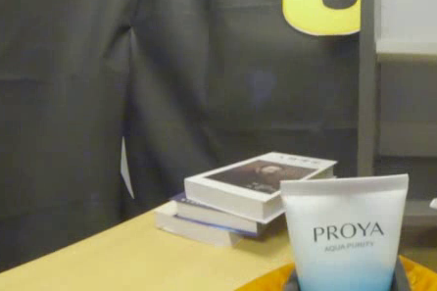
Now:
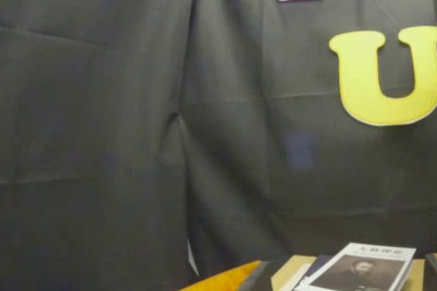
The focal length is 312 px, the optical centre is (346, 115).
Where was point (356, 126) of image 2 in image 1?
[294, 35]
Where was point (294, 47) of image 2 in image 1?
out of view
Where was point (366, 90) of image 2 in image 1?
[308, 2]
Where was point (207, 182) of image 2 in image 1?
[149, 96]
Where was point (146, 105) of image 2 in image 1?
[101, 17]
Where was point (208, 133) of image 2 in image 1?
[155, 47]
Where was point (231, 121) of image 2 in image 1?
[177, 35]
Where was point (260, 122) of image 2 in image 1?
[203, 36]
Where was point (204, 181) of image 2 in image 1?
[146, 96]
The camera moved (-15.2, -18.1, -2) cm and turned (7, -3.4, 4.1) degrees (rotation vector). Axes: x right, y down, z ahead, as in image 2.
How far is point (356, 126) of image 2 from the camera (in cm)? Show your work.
In image 1: (294, 35)
Lens distortion: too large to triangulate
Depth by eye ≈ 97.8 cm
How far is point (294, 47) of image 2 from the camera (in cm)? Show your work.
In image 1: out of view, so can't triangulate
Depth by eye ≈ 104.4 cm
